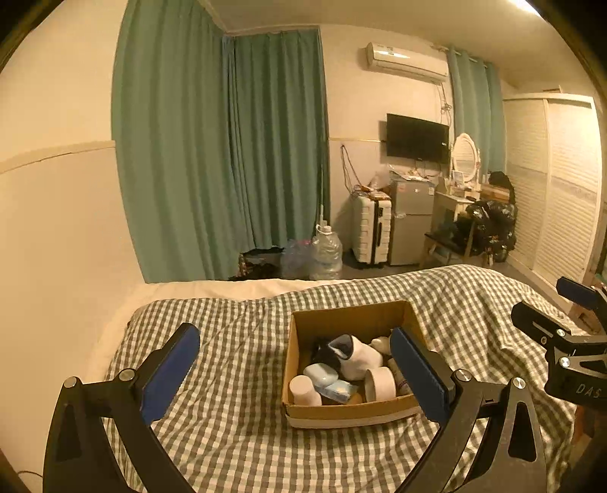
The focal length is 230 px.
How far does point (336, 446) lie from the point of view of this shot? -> 10.6 inches.
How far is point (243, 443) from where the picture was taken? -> 10.9 inches.
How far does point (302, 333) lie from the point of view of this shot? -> 16.9 inches.
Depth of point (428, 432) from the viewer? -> 9.5 inches.
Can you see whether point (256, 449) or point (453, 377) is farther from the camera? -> Point (256, 449).
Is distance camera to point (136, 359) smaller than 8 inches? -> No.
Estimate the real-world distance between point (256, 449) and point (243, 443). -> 0.9 inches.
